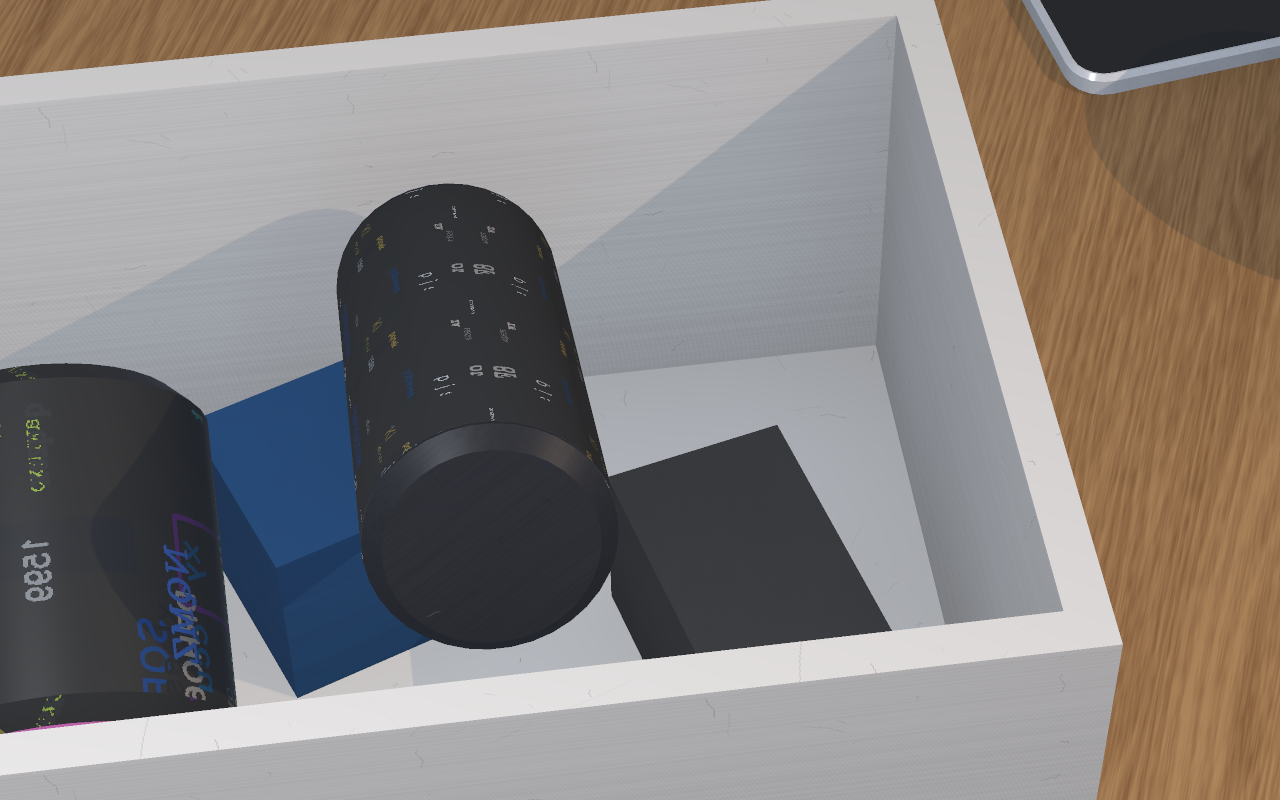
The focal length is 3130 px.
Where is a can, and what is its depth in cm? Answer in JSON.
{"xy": [470, 422], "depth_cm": 63.1}
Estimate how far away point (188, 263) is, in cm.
77.8
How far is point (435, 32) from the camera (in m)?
0.92
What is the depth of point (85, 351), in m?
0.80
